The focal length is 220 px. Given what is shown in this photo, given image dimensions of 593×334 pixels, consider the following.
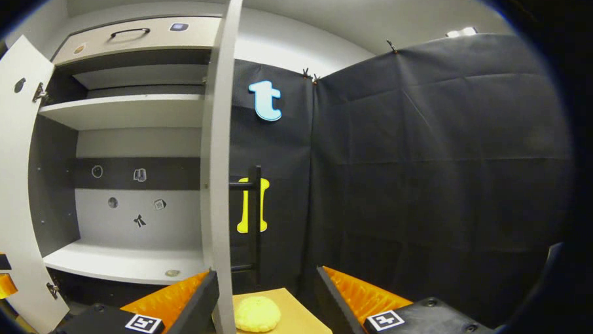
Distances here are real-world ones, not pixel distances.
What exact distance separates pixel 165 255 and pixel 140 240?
0.13 meters

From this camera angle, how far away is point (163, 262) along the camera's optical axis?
0.42 meters

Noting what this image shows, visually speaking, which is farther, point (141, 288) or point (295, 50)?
point (295, 50)

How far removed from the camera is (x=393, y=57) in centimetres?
91.8

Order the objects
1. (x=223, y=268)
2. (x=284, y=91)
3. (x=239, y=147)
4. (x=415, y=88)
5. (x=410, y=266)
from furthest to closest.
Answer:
1. (x=284, y=91)
2. (x=239, y=147)
3. (x=415, y=88)
4. (x=410, y=266)
5. (x=223, y=268)

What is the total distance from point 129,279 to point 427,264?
1.02 metres

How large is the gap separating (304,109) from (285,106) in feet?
0.45

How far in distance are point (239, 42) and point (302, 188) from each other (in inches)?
51.94

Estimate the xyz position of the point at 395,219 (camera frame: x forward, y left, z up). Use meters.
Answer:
(0.850, -0.455, -0.255)

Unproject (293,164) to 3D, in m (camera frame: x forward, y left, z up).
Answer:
(1.273, 0.017, 0.020)

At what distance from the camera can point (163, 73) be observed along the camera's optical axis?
500 millimetres

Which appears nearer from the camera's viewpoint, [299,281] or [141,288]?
[141,288]

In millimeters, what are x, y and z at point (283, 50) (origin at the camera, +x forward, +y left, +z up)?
(1473, 67, 1090)

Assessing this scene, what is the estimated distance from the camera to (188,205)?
587 mm

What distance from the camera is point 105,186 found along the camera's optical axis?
45.6 centimetres

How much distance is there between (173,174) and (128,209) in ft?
0.68

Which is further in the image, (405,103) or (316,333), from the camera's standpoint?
(405,103)

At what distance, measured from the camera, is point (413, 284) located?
2.228 feet

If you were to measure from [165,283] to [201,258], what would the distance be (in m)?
0.16

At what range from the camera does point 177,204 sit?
0.57 metres

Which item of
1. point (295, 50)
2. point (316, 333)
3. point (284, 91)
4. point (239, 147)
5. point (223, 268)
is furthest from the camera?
point (295, 50)

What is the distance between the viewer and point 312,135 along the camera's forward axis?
1.37 m

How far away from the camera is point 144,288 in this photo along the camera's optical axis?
0.49 metres
